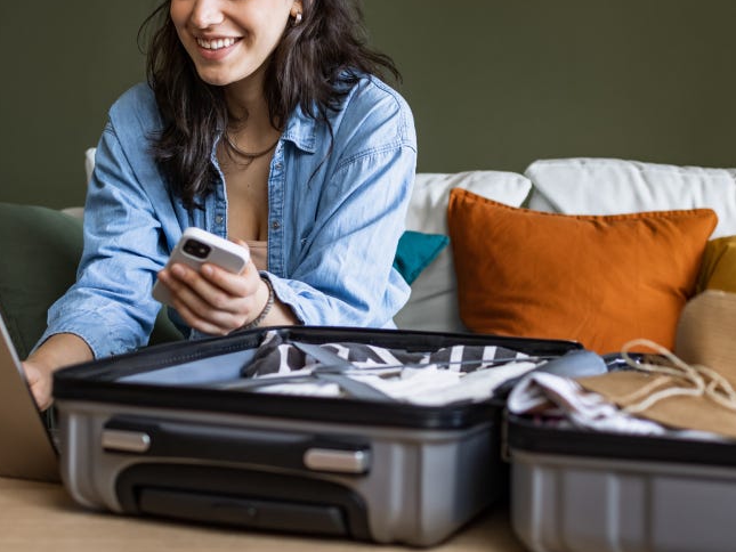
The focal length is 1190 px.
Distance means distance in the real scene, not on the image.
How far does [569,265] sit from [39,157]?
2173 millimetres

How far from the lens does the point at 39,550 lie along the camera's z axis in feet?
2.15

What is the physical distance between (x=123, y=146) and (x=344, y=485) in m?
0.94

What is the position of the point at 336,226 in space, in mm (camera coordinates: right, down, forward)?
(-36, -57, 1364)

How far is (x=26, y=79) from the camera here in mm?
3773

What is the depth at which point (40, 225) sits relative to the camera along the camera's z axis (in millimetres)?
2175

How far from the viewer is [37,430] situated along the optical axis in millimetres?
777

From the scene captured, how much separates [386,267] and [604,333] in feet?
2.67

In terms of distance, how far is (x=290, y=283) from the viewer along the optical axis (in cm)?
126

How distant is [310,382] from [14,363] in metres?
0.19

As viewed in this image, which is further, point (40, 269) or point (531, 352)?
point (40, 269)

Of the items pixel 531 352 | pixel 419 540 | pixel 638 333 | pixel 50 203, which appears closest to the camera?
pixel 419 540

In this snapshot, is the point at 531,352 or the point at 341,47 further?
the point at 341,47

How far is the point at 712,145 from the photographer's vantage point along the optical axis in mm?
3039

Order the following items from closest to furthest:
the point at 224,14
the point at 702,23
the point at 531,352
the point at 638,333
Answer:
the point at 531,352 < the point at 224,14 < the point at 638,333 < the point at 702,23

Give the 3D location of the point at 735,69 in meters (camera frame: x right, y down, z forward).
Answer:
(0.93, -0.52, 3.00)

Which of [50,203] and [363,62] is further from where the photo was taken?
[50,203]

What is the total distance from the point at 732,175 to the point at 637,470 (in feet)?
6.22

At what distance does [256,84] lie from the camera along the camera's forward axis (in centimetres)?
155

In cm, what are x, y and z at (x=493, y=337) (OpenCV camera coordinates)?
(10, 5, 94)

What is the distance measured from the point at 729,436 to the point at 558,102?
2.65m

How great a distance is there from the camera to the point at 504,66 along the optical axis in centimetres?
324

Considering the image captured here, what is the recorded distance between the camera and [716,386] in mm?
687
